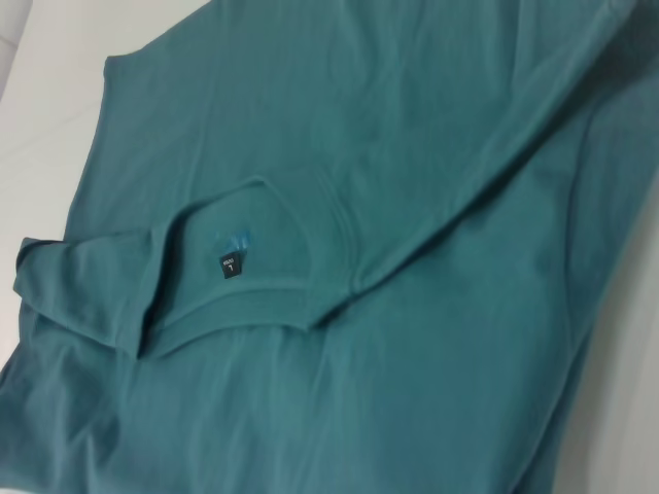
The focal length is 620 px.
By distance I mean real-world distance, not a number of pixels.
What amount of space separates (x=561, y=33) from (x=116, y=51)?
507mm

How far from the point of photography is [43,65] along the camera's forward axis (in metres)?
0.82

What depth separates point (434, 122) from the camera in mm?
320

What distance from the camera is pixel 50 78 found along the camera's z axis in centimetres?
77.7

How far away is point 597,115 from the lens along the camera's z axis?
0.26 m

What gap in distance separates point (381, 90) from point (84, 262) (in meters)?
0.28

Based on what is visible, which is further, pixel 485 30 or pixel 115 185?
pixel 115 185

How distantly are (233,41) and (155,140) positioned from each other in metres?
0.11

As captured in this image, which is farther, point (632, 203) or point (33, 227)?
point (33, 227)

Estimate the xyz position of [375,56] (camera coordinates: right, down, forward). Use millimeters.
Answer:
(23, -114, 370)

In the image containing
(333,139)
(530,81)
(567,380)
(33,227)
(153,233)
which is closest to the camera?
(567,380)

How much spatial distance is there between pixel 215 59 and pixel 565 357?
37.7 centimetres

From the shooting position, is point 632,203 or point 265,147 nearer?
point 632,203

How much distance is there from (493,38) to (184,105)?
284 mm

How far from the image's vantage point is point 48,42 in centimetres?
83.5

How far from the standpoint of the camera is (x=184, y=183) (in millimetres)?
469

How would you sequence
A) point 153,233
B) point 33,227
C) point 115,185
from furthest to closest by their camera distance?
point 33,227, point 115,185, point 153,233

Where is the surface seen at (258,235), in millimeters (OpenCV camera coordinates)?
(-47, -9, 381)

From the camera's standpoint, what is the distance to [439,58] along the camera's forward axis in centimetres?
33.4

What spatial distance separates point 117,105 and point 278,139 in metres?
0.27

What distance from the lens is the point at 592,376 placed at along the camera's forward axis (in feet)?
0.75

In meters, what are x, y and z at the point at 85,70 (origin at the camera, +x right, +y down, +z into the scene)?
(-0.279, -0.200, 0.703)

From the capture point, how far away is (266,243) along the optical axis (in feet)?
1.23
